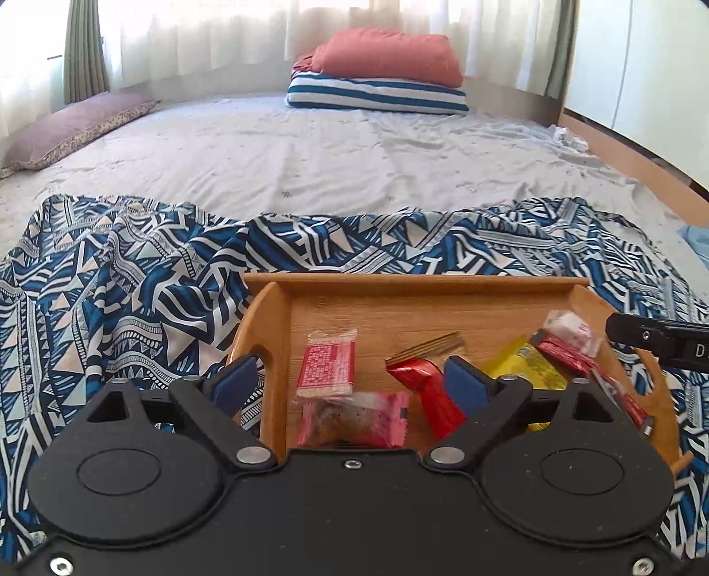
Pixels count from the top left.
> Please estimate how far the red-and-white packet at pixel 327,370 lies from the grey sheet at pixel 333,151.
20.4 in
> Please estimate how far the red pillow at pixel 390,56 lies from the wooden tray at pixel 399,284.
39.8 in
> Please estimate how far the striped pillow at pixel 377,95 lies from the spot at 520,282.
35.1 in
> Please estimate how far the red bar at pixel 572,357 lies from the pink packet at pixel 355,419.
7.6 in
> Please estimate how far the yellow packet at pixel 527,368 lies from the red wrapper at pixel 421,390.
3.7 in
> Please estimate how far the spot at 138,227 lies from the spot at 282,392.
12.6 in
